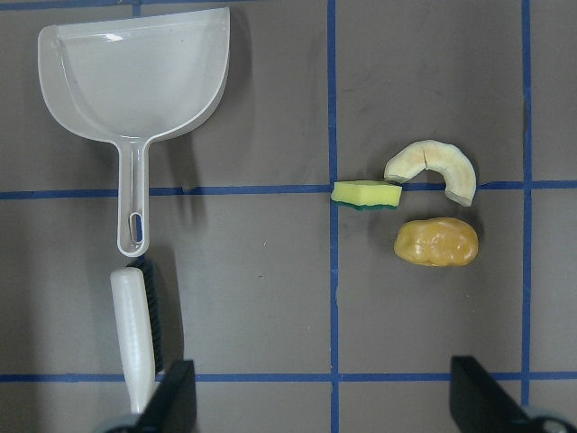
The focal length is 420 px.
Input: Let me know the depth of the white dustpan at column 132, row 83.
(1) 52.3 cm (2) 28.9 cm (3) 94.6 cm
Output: (1)
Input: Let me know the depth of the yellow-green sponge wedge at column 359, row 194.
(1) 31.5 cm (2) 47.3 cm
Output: (2)
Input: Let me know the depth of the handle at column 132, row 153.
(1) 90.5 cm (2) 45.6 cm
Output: (2)
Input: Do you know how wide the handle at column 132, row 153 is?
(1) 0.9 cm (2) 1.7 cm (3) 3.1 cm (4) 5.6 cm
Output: (3)
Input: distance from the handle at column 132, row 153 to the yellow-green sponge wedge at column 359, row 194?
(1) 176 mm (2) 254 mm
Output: (2)
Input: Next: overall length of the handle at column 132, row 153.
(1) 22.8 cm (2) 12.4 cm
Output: (2)
